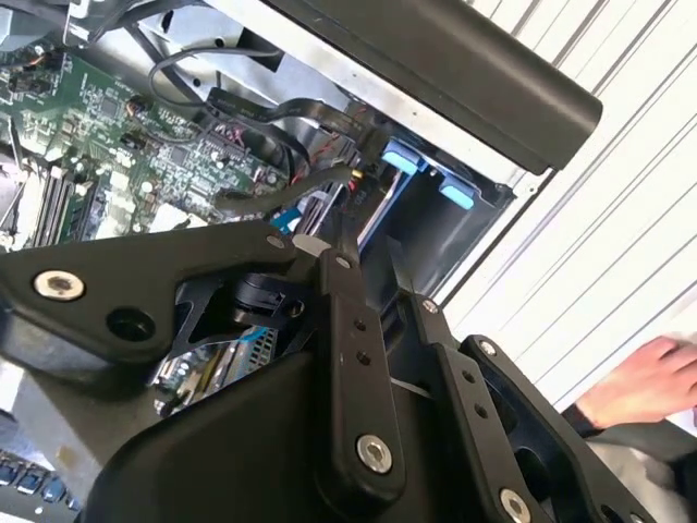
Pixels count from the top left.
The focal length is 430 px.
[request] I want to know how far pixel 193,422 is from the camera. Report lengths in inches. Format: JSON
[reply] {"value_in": 2.6}
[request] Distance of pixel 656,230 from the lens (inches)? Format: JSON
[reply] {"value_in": 14.4}
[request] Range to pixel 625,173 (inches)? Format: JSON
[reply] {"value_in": 13.6}
